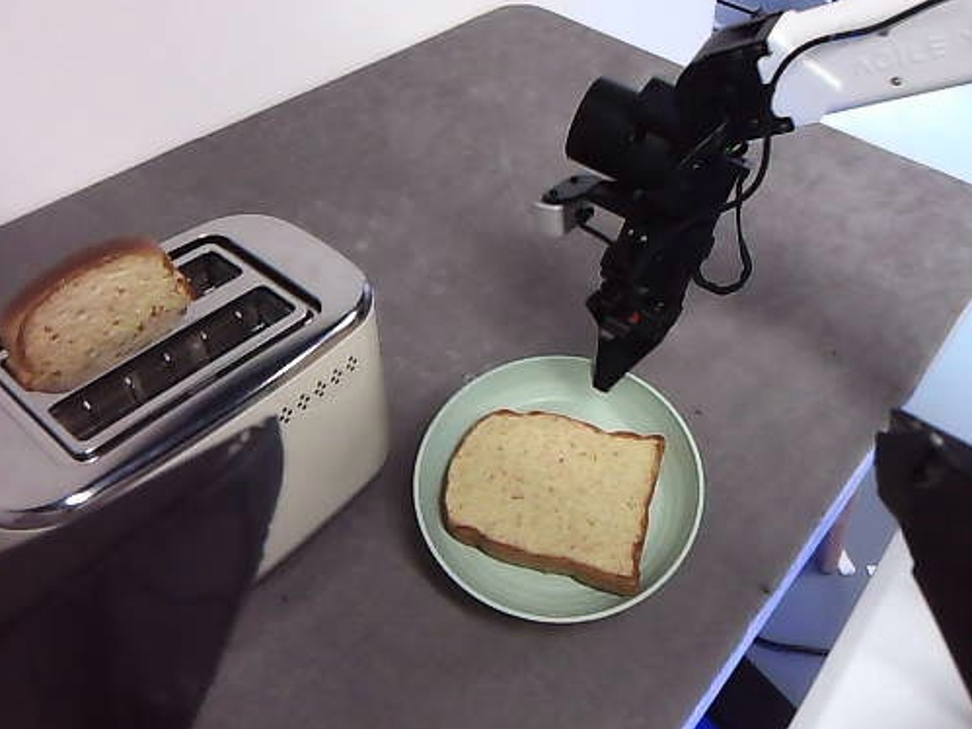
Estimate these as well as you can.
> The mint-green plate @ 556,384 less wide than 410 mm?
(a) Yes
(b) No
a
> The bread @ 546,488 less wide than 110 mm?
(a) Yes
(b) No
b
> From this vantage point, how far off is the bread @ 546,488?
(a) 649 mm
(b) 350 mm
a
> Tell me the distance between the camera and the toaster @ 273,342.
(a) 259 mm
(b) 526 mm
b
